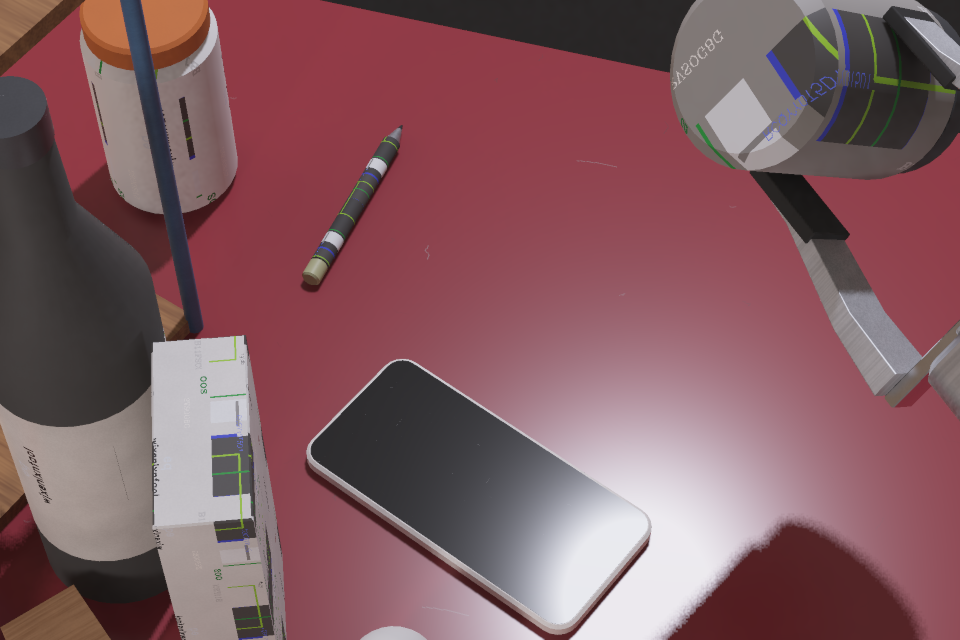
Between the box near x=214, y=493 and the jar near x=181, y=97, the one more in the foreground is the box.
The extra depth of the spot at x=257, y=234 over the spot at x=907, y=351 is 29 centimeters.
A string stretched from the box near x=214, y=493 to the phone near x=480, y=495 would measure 22 centimeters.
Of the two, the spot at x=297, y=151 and the spot at x=543, y=548, the farther is the spot at x=297, y=151.
The phone near x=480, y=495 is at a depth of 98 centimeters.
The direct distance between the spot at x=297, y=151 and the jar near x=181, y=97 works out to 11 centimeters.
